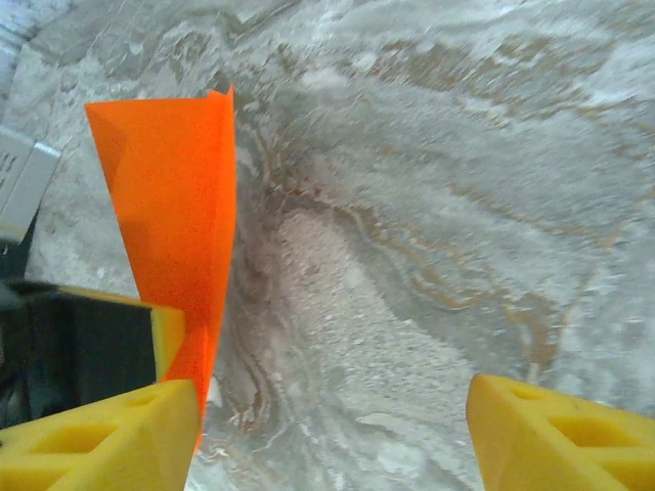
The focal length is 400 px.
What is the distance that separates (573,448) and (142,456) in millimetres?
70

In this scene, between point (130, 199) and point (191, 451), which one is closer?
point (191, 451)

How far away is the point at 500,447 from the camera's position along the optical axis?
7.8 cm

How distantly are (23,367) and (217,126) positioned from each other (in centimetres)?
13.7

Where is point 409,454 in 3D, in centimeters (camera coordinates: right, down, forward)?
(3.8, 9.9, 18.8)

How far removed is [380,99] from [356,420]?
18.1cm

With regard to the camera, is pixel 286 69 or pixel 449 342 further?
pixel 286 69

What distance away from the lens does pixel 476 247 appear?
191mm

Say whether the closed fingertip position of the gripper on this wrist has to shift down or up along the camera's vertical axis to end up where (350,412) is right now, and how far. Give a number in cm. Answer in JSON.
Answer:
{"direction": "down", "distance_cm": 5.2}

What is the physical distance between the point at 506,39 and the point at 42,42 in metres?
0.646

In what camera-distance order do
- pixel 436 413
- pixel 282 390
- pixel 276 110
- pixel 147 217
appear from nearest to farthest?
1. pixel 436 413
2. pixel 147 217
3. pixel 282 390
4. pixel 276 110

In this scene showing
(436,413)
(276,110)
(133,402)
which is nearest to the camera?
(133,402)

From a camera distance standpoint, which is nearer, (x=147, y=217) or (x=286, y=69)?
(x=147, y=217)

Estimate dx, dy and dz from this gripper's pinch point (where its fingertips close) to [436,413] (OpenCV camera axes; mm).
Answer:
(49, 43, 92)

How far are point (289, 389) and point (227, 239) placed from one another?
93 millimetres

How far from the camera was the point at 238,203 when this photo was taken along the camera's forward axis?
28.4cm

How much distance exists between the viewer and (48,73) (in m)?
0.530

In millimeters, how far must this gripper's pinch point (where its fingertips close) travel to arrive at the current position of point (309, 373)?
138

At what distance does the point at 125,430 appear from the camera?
67mm

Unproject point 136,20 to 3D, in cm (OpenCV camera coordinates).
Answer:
(-20.6, -24.2, 42.4)

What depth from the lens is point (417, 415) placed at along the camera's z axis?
19.0cm

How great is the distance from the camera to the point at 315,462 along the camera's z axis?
0.698 ft

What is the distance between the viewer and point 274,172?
0.889 feet

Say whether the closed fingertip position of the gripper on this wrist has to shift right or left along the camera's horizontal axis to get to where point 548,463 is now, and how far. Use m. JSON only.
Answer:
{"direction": "right", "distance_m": 0.033}

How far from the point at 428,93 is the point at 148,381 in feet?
0.672

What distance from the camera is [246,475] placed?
235 mm

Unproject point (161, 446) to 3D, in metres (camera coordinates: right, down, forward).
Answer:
(-0.032, 0.038, 0.076)
